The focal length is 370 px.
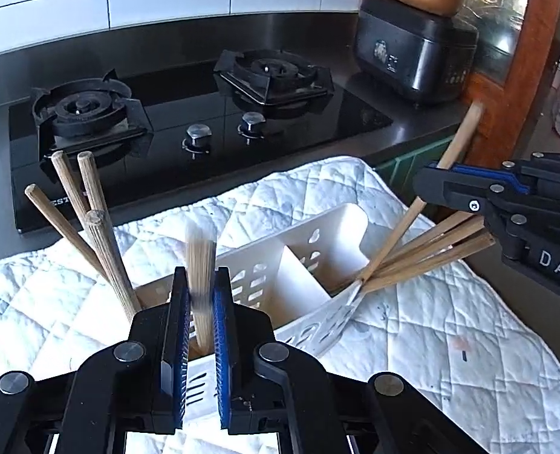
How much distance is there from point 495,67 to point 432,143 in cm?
39.3

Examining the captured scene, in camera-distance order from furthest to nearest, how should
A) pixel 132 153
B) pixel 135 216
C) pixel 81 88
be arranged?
1. pixel 81 88
2. pixel 132 153
3. pixel 135 216

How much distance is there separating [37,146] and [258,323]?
2.062 ft

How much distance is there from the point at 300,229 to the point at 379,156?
0.477 metres

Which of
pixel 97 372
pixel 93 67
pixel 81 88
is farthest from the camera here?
pixel 93 67

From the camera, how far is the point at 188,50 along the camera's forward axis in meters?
0.853

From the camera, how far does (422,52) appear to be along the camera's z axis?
77.6 centimetres

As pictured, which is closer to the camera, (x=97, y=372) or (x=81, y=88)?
(x=97, y=372)

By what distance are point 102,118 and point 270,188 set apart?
1.037 feet

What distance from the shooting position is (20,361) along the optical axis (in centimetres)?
28.3

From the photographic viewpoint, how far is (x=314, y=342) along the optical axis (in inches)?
11.83

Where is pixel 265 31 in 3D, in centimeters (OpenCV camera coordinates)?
(-2.2, -54.7, 94.8)

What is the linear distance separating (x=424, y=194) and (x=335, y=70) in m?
0.875

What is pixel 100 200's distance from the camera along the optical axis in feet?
0.479

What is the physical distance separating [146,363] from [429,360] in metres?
0.369

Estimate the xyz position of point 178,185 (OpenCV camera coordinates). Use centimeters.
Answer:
(-15.1, -6.2, 53.8)

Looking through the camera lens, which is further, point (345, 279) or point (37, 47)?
point (37, 47)

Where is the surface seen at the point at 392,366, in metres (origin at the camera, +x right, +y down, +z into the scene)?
(0.122, 0.146, 0.361)

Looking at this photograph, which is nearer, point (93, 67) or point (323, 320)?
point (323, 320)

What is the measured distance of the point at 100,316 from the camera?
342mm

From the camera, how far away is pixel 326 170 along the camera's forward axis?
0.573m

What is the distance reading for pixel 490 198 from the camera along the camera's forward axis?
0.154 metres

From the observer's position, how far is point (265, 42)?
973mm
